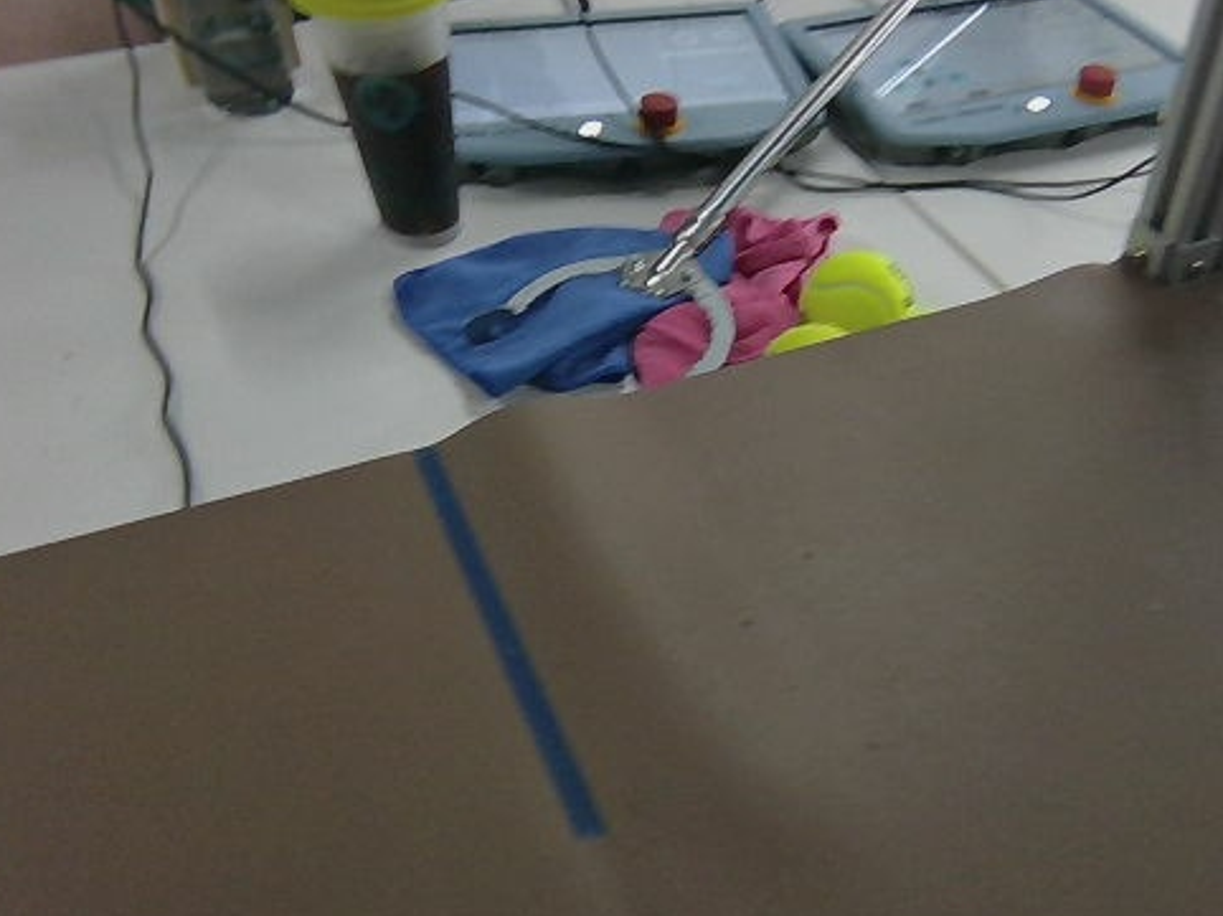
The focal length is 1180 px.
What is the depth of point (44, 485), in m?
0.61
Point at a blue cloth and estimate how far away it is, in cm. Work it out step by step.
Position in the image: (572, 341)
Edges: (404, 321), (670, 302)
Apparent span = sqrt((670 - 404)^2 + (321 - 302)^2) = 267 px
Actual span: about 16.0 cm
Depth = focal length * actual span / apparent span = 1180 * 16.0 / 267 = 70.7 cm
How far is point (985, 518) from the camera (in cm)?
50.9
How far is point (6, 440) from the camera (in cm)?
62.8
